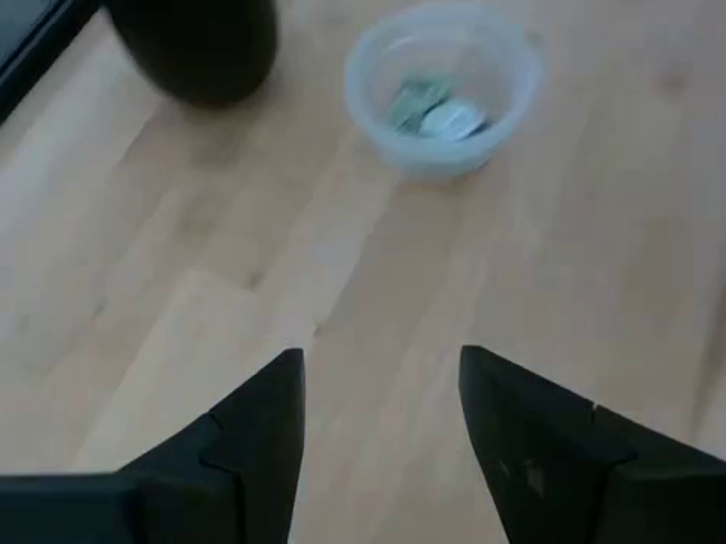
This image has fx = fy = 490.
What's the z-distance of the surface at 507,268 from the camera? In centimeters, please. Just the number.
28.3
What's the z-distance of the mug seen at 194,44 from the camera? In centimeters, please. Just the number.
27.7
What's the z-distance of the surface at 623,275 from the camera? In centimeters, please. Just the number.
27.6
